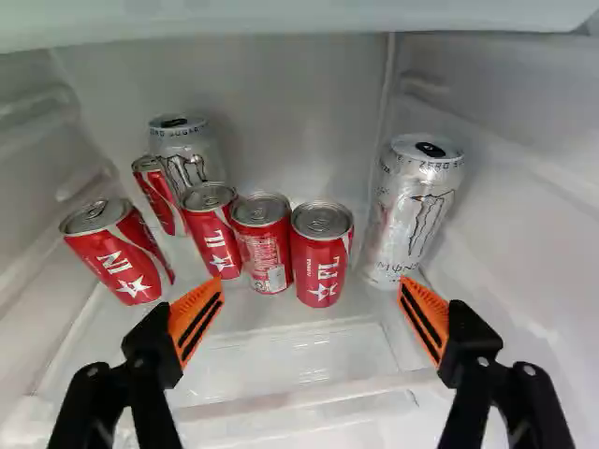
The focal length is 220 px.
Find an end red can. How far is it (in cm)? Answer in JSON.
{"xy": [321, 258], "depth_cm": 19.2}
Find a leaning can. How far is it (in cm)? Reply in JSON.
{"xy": [116, 251], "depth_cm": 19.5}
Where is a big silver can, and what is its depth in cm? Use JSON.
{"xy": [412, 210], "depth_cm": 18.2}
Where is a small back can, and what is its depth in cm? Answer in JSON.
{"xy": [160, 194], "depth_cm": 27.6}
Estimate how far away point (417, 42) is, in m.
0.24
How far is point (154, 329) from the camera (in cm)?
10.8
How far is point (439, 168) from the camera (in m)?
0.16
